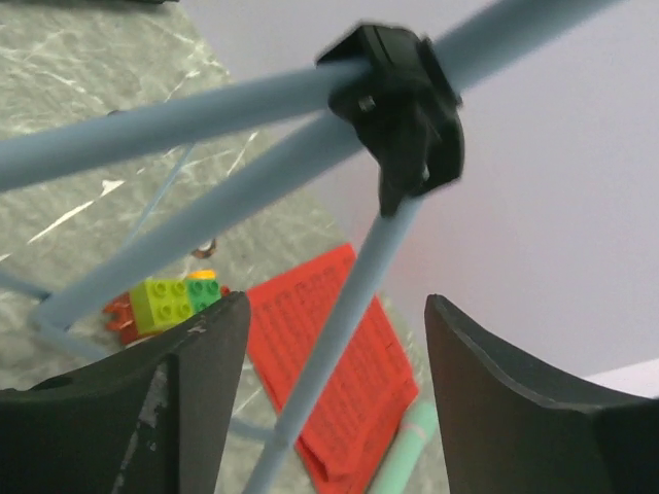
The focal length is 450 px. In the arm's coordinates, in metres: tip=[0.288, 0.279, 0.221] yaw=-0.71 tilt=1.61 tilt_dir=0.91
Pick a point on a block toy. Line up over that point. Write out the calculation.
Block toy: pixel (170, 302)
Going straight down, the gripper lands at: (30, 444)
Gap right in the picture: about 0.028 m
Gap up in the picture: about 0.094 m
Picture right, in the arm's axes = (cos(yaw), sin(yaw)) = (cos(-0.71), sin(-0.71)) = (0.758, -0.652)
Picture up, in the arm's axes = (-sin(yaw), cos(yaw)) = (0.652, 0.758)
Move = gap right * picture right + gap up * picture up = 0.028 * (0.758, -0.652) + 0.094 * (0.652, 0.758) = (0.083, 0.053) m
New position = tip + move = (0.288, 0.279) + (0.083, 0.053) = (0.371, 0.332) m
Distance to move = sqrt(0.083^2 + 0.053^2) = 0.098 m
Lined up before the move (within 0.02 m)? 0.098 >= 0.02, so no
